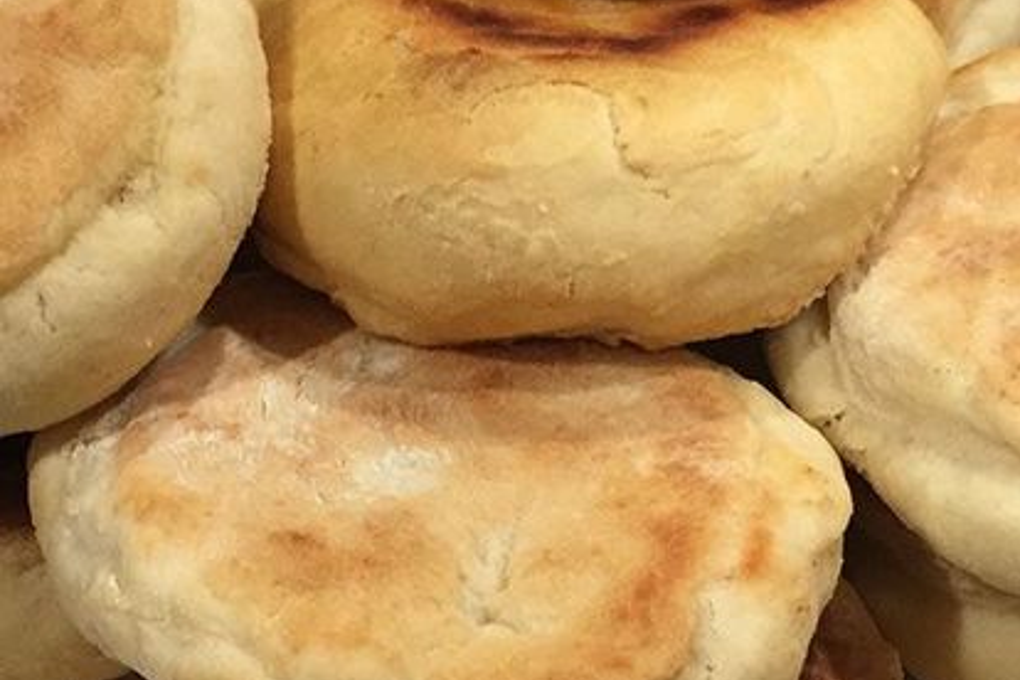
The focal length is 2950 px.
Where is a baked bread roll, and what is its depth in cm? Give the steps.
Location: (447, 548)
Opposite edges: (33, 496), (824, 599)
Span in pixels = √((824 - 33)² + (599 - 496)²) = 798 px
True span ≈ 10.0 cm
Depth = focal length · true span / span in pixels = 2950 · 10.0 / 798 = 37.0 cm
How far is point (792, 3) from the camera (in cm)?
39.5
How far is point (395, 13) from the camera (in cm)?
39.6
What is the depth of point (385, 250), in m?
0.381
